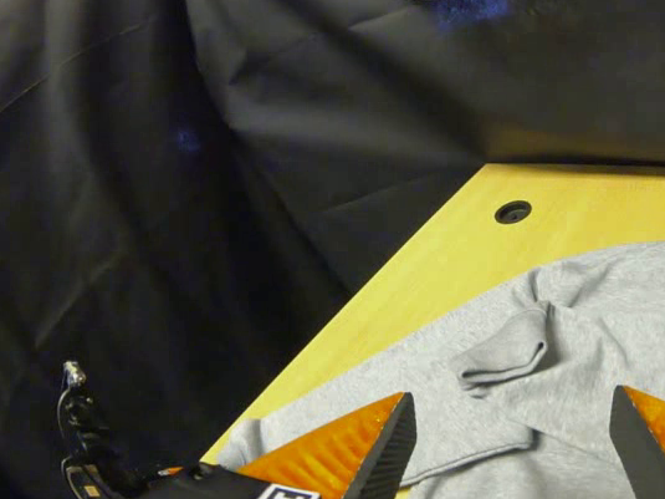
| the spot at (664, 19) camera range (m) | 0.24 |
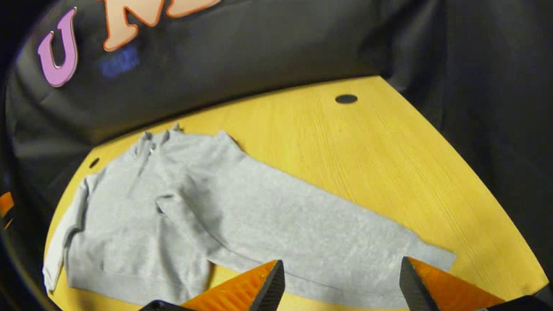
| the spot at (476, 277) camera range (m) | 0.16 |
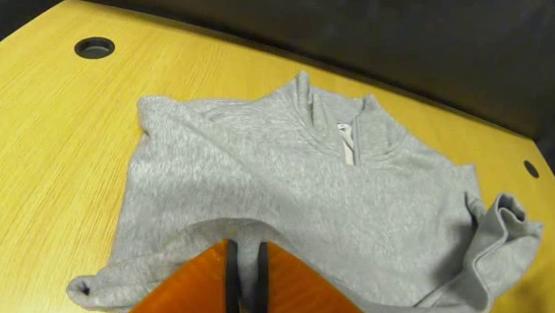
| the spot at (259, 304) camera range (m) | 0.10 |
